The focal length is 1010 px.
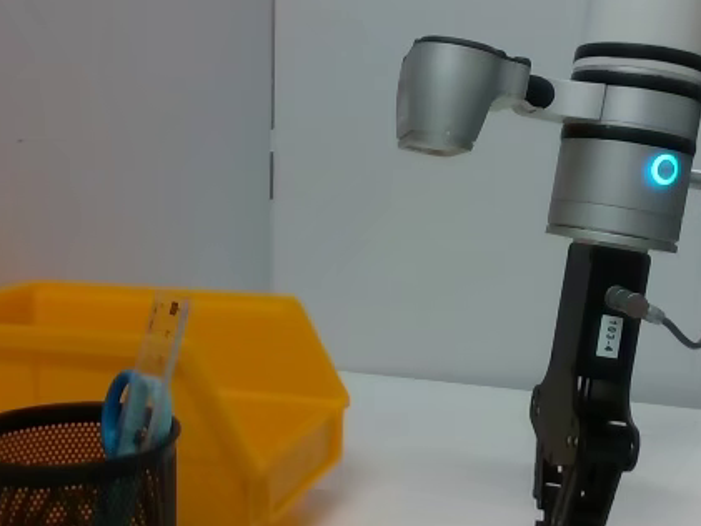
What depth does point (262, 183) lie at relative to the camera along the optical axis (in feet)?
3.074

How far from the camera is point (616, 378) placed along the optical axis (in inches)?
16.44

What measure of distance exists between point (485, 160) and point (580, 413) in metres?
0.492

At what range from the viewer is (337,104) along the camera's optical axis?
3.023ft

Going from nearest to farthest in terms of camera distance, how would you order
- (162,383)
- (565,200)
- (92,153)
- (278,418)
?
(162,383) → (565,200) → (278,418) → (92,153)

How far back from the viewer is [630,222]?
1.344ft

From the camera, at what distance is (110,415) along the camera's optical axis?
403mm

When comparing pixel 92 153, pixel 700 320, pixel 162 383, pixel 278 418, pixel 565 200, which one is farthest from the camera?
pixel 700 320

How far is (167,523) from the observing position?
1.257ft

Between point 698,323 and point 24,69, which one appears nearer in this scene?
point 24,69

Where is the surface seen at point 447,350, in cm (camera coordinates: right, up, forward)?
(8.8, -8.0, 91.7)

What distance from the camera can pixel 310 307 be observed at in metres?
0.957

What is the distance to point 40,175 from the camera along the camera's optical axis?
2.173 feet

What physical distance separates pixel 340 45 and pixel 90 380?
49.5 centimetres

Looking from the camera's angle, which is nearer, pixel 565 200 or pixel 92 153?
pixel 565 200

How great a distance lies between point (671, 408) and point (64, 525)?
596mm

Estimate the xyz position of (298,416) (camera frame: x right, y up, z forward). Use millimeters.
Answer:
(-31, -93, 615)

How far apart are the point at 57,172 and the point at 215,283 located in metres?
0.227

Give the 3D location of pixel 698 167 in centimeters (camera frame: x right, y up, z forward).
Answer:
(28.5, 7.9, 82.2)

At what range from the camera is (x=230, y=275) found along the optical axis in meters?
0.895

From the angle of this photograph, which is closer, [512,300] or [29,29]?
[29,29]

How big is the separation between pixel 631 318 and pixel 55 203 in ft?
1.337

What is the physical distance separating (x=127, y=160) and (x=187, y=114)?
87 millimetres
